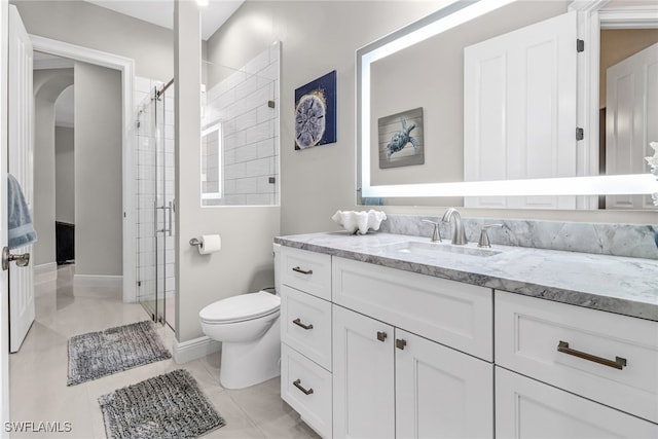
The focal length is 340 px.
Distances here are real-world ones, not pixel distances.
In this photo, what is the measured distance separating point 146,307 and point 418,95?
121 inches

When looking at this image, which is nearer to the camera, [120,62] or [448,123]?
[448,123]

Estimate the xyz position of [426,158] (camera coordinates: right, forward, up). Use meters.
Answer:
(0.50, 1.74, 0.31)

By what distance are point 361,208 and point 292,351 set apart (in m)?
0.91

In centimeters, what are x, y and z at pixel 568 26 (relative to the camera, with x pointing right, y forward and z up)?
(89, 126, 72)

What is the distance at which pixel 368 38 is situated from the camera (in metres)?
1.97

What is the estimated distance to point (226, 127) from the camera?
2.66 metres

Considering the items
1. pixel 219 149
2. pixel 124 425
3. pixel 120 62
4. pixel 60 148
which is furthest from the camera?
pixel 60 148

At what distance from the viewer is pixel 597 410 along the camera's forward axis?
2.24 feet

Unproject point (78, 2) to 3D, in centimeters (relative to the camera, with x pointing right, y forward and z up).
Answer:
(-231, 313, 200)

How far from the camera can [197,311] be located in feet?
7.47

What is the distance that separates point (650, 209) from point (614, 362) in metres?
0.73

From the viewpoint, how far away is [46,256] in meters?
4.78

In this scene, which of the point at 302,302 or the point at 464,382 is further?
the point at 302,302

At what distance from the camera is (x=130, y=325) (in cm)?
283

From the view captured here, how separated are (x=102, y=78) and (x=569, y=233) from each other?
15.0 ft

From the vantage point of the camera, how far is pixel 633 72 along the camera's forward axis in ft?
3.72

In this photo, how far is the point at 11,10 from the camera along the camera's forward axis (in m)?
2.22

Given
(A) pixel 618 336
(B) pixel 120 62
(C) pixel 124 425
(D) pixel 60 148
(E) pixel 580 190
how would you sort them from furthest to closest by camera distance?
(D) pixel 60 148 > (B) pixel 120 62 > (C) pixel 124 425 > (E) pixel 580 190 > (A) pixel 618 336

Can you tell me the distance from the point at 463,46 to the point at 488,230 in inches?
33.8

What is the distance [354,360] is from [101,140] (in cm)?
403

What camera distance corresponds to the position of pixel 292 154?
256cm
